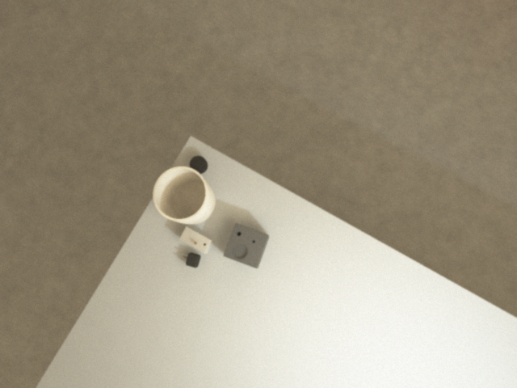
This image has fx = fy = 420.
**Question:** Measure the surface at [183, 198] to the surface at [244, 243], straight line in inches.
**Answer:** 7.8

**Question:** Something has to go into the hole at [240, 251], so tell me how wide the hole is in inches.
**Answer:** 1.3

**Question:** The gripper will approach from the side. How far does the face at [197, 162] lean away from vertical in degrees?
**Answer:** 90

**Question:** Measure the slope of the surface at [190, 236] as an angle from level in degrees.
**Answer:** 0

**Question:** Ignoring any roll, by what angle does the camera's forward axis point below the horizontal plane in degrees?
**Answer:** 80

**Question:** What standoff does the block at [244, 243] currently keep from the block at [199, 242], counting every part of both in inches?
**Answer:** 1.6

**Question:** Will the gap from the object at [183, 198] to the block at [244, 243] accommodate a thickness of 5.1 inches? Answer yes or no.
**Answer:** no

